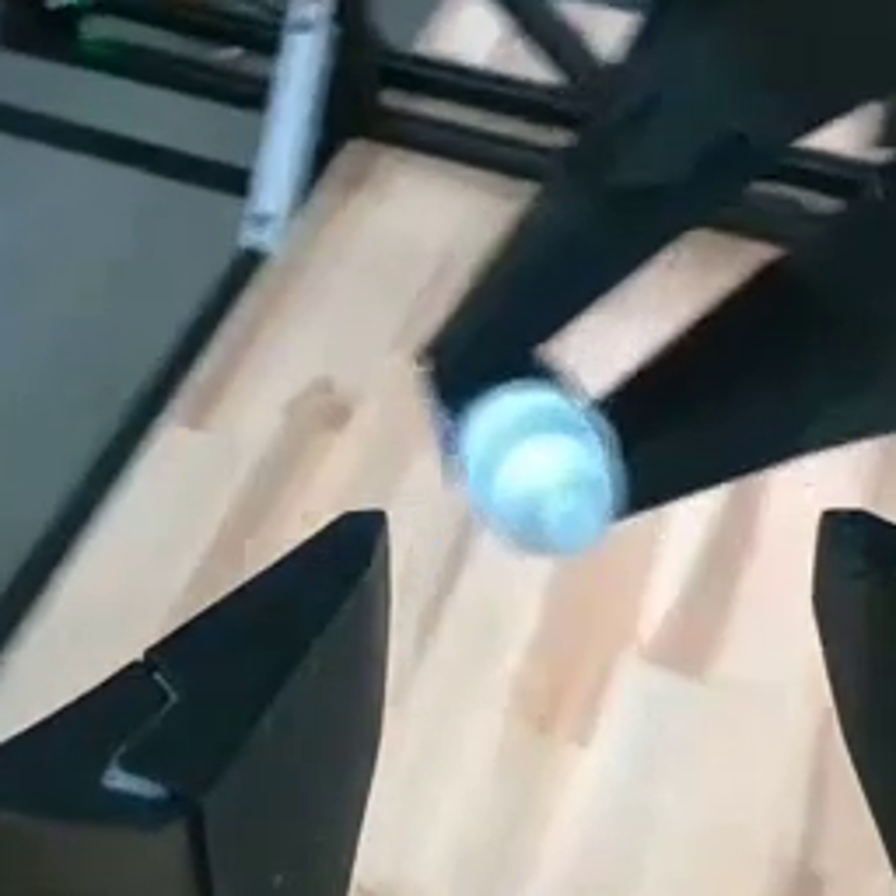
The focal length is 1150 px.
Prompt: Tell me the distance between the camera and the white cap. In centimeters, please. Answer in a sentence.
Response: Its depth is about 12.9 cm.

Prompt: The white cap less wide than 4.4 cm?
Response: Yes

